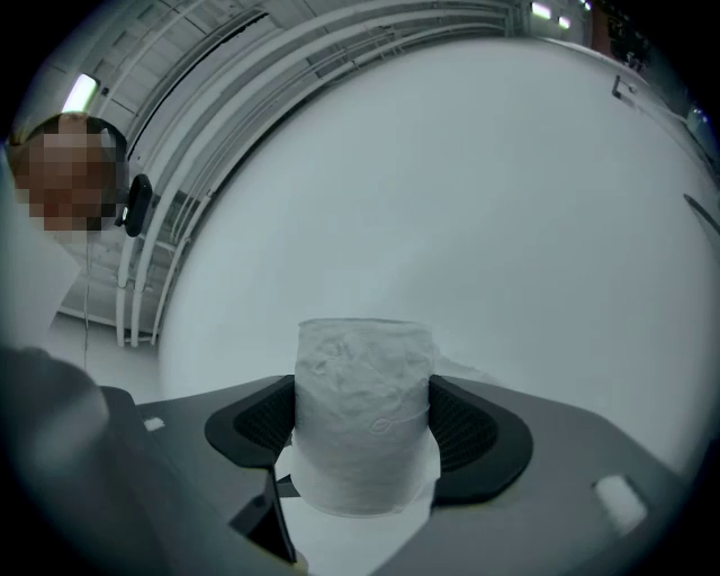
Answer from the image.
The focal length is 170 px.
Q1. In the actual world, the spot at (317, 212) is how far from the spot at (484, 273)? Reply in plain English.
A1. Estimated: 26.4 cm.

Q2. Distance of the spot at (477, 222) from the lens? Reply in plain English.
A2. Around 16.6 cm.

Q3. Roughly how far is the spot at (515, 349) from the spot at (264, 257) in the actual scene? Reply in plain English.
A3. They're about 42.1 cm apart.

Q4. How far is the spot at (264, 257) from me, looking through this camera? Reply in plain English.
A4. Roughly 32.1 cm from the viewpoint.

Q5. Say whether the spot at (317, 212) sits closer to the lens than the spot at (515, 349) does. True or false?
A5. false

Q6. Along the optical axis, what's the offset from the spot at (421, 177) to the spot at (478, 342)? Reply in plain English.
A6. My estimate is -5.8 cm.

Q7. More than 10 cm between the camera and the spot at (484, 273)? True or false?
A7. true

